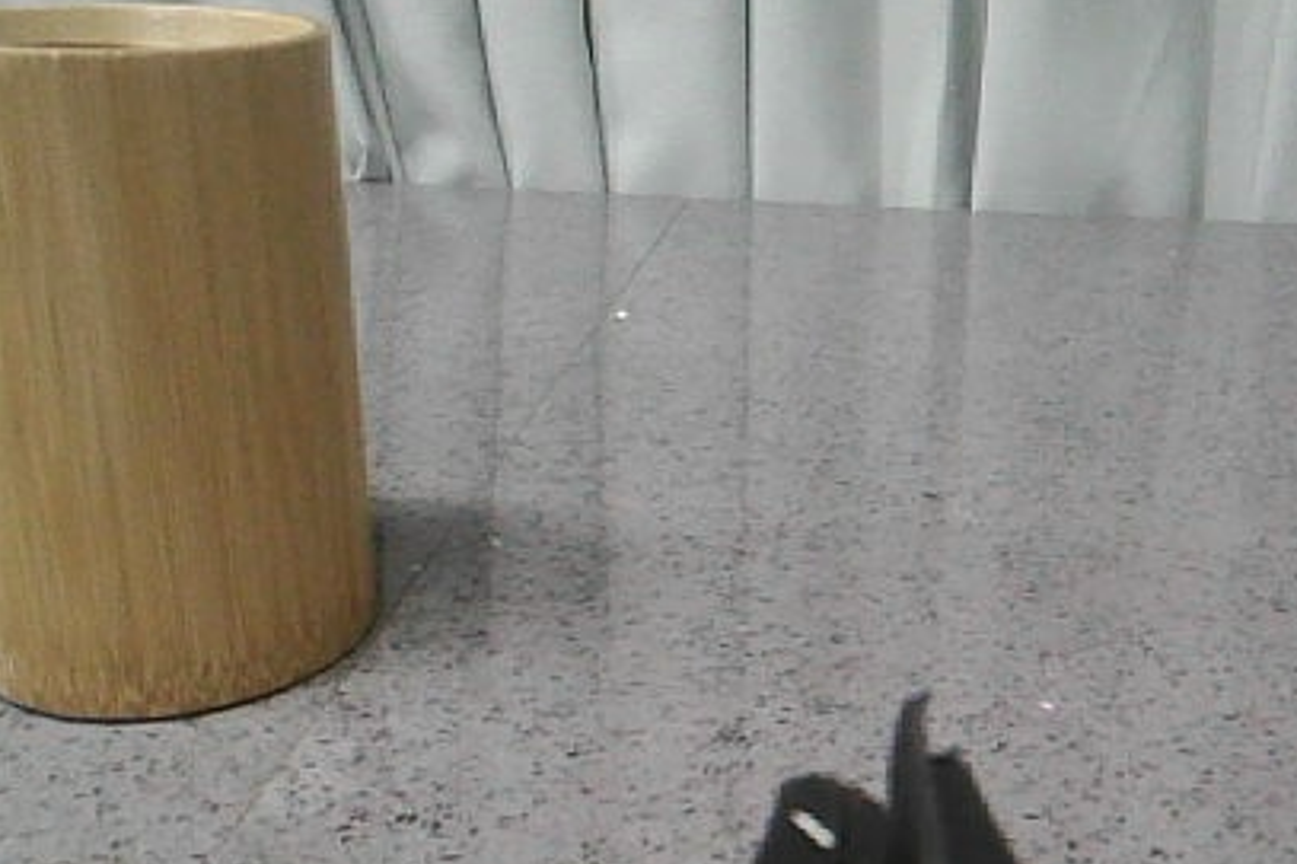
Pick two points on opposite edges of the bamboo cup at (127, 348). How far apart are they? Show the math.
Real size: about 15.0 cm
Endpoints: (94, 7), (164, 715)
Size in pixels = sqrt((164 - 94)^2 + (715 - 7)^2) = 711 px
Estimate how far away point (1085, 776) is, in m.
0.306
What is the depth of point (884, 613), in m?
0.367
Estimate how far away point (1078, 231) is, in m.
0.742
